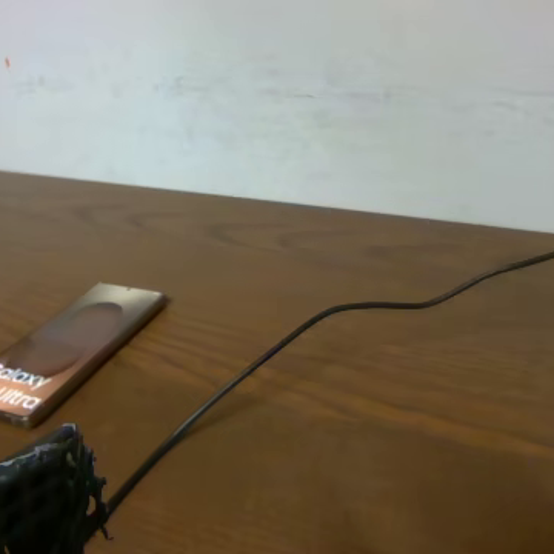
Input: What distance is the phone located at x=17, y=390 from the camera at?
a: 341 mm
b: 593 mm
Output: a: 341 mm
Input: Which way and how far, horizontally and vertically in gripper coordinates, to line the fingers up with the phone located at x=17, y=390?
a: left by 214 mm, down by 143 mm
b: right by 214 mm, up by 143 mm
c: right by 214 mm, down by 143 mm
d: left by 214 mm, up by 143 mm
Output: a: left by 214 mm, down by 143 mm
